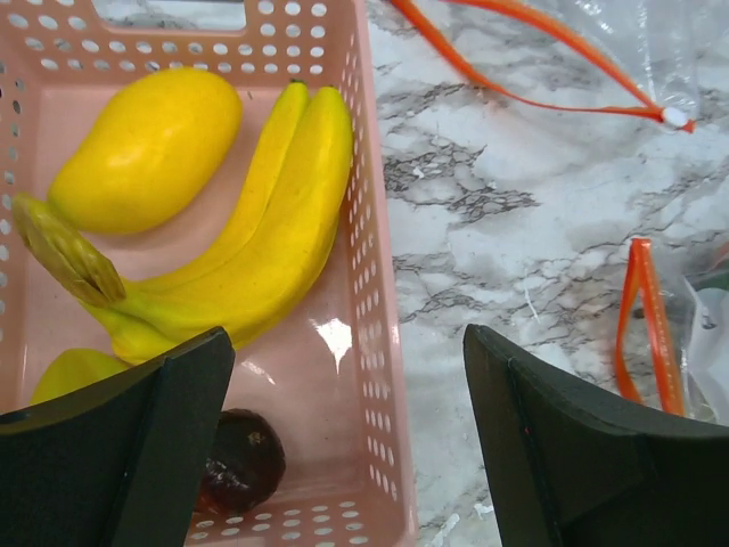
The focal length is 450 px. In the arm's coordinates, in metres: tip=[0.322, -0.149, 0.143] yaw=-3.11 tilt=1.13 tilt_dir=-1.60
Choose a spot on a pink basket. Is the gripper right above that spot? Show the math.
Pink basket: pixel (322, 375)
Going straight down, the gripper lands at: (325, 363)
Gap right in the image ≈ -0.001 m
Gap up in the image ≈ -0.008 m
Image right, in the arm's axes = (cos(yaw), sin(yaw)) = (cos(-3.11), sin(-3.11)) = (-1.000, -0.032)
Image up, in the arm's axes = (-sin(yaw), cos(yaw)) = (0.032, -1.000)
Move = gap right × image right + gap up × image up = -0.001 × (-1.000, -0.032) + (-0.008) × (0.032, -1.000) = (0.001, 0.008) m
Target = tip + move = (0.322, -0.149) + (0.001, 0.008) = (0.323, -0.141) m
Length of the move = √(0.001² + 0.008²) = 0.008 m
Lined up (within 0.02 m)? 0.008 < 0.02, so yes
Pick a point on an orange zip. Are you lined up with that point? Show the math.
Orange zip: pixel (633, 111)
Going straight down, the gripper lands at: (325, 363)
Gap right in the image ≈ 0.191 m
Gap up in the image ≈ 0.155 m
Image right, in the arm's axes = (cos(yaw), sin(yaw)) = (cos(-3.11), sin(-3.11)) = (-1.000, -0.032)
Image up, in the arm's axes = (-sin(yaw), cos(yaw)) = (0.032, -1.000)
Move = gap right × image right + gap up × image up = 0.191 × (-1.000, -0.032) + 0.155 × (0.032, -1.000) = (-0.186, -0.161) m
Target = tip + move = (0.322, -0.149) + (-0.186, -0.161) = (0.136, -0.310) m
Length of the move = √((-0.186)² + (-0.161)²) = 0.246 m
Lined up (within 0.02 m)? 0.246 ≥ 0.02, so no
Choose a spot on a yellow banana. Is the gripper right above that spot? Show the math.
Yellow banana: pixel (246, 295)
Going straight down, the gripper lands at: (325, 363)
Gap right in the image ≈ -0.042 m
Gap up in the image ≈ 0.027 m
Image right, in the arm's axes = (cos(yaw), sin(yaw)) = (cos(-3.11), sin(-3.11)) = (-1.000, -0.032)
Image up, in the arm's axes = (-sin(yaw), cos(yaw)) = (0.032, -1.000)
Move = gap right × image right + gap up × image up = -0.042 × (-1.000, -0.032) + 0.027 × (0.032, -1.000) = (0.043, -0.026) m
Target = tip + move = (0.322, -0.149) + (0.043, -0.026) = (0.365, -0.175) m
Length of the move = √(0.043² + (-0.026)²) = 0.050 m
Lined up (within 0.02 m)? 0.050 ≥ 0.02, so no
